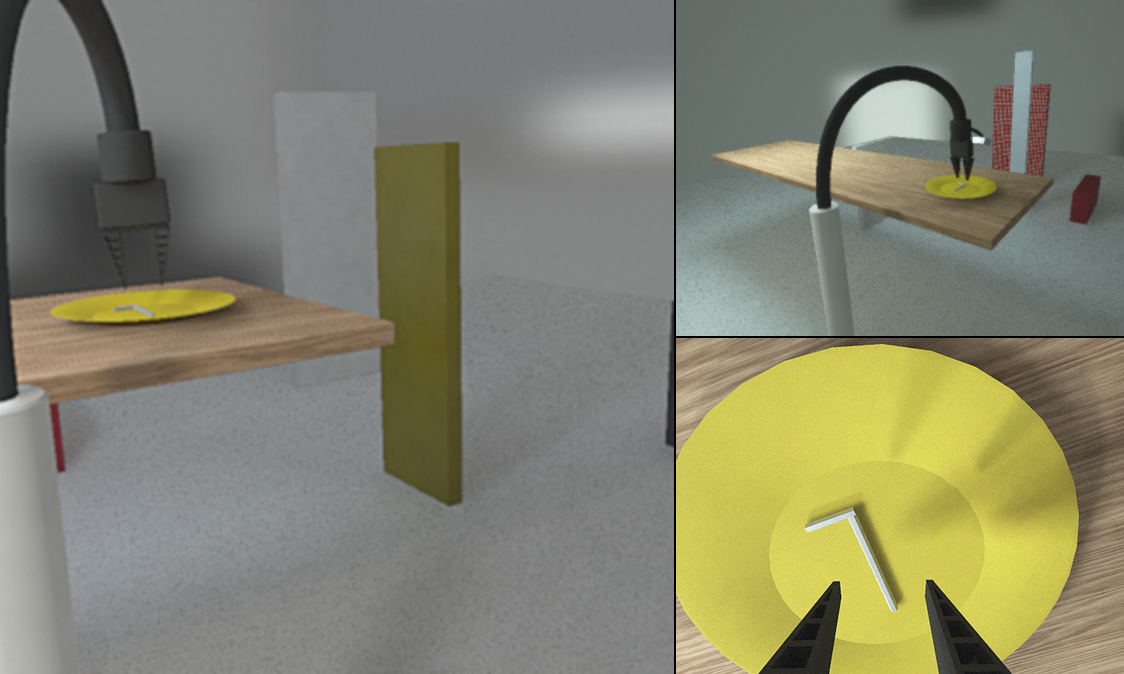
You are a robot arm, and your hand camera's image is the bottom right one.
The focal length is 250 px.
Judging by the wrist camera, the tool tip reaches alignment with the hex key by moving up.
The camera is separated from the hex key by 158 millimetres.
